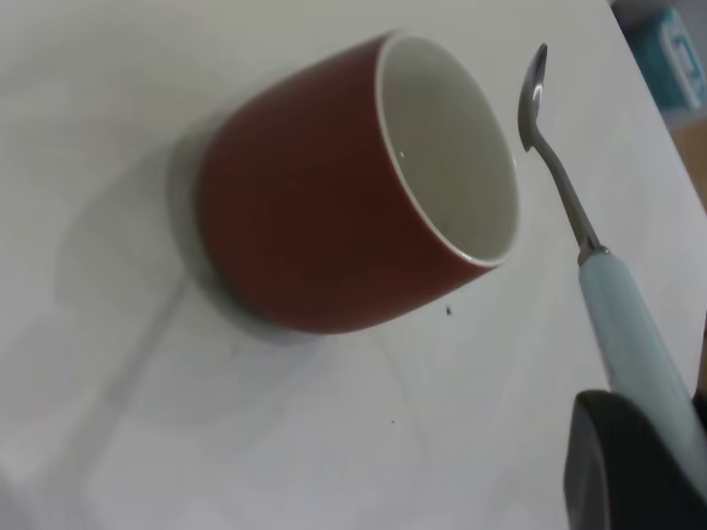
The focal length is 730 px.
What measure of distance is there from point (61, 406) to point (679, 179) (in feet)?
2.338

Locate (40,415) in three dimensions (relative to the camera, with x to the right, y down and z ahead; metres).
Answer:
(-0.086, 0.042, 0.207)

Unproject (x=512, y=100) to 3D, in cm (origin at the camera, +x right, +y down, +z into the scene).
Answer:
(11.0, -11.4, 50.9)

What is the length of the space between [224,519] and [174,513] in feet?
0.062

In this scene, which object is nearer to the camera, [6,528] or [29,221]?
[6,528]

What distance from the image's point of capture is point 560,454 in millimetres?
418

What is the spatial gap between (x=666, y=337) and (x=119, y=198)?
499mm

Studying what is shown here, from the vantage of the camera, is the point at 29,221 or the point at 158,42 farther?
the point at 158,42

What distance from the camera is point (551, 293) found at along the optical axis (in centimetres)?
46.8

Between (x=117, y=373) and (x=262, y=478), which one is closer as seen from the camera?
(x=117, y=373)

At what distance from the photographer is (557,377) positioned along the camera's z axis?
441mm

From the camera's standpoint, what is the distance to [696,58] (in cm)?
134.0

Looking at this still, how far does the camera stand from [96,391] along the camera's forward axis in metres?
0.221

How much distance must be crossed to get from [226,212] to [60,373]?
2.88 inches

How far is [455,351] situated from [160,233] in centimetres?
17.2

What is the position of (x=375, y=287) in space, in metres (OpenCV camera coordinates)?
(0.007, 0.007, 0.238)

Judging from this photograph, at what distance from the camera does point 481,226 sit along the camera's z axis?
10.28 inches

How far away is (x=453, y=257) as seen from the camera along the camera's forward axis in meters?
0.225

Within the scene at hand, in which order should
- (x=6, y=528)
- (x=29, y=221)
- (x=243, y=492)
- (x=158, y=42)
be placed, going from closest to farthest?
(x=6, y=528) → (x=29, y=221) → (x=243, y=492) → (x=158, y=42)

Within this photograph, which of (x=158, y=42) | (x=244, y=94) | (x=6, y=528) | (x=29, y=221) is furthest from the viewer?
(x=244, y=94)

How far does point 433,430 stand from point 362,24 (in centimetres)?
21.2

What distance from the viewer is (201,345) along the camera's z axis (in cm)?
25.4

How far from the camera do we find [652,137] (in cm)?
73.6
